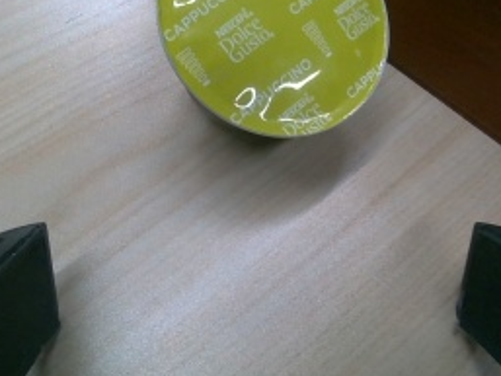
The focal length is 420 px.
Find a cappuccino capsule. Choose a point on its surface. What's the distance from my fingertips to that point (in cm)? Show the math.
Where the fingertips would meet: pixel (248, 240), depth ~ 11.4 cm
Cappuccino capsule: pixel (271, 45), depth ~ 9.7 cm
Forward = object depth - fingertip depth = 9.7 - 11.4 = -1.7 cm
Right of the fingertips ~ 0.4 cm
Down from the fingertips ~ -4.6 cm
Total distance = sqrt(forward**2 + right**2 + down**2) = sqrt((-1.7)**2 + 0.4**2 + (-4.6)**2) = 4.9 cm
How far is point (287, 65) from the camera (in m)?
0.097
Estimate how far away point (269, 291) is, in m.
0.105
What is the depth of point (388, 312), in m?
0.103
